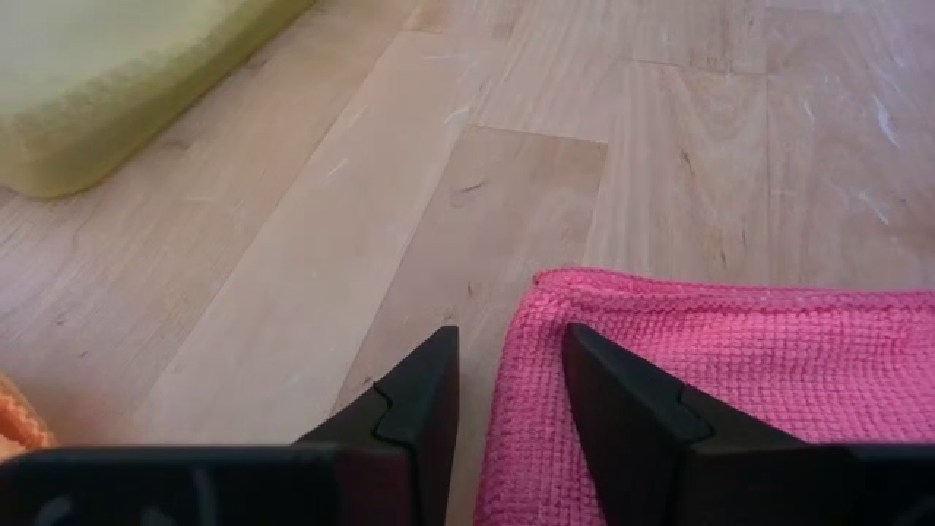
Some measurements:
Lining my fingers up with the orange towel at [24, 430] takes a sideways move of 10 centimeters to the left.
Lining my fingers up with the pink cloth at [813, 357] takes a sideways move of 6 centimeters to the right.
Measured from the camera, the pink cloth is 10 centimeters away.
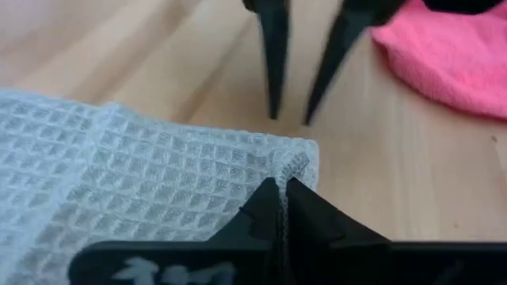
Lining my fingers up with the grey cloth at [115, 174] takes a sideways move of 7 centimeters to the left.
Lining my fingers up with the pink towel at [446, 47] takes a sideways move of 15 centimeters to the right.
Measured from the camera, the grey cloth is 11 centimeters away.
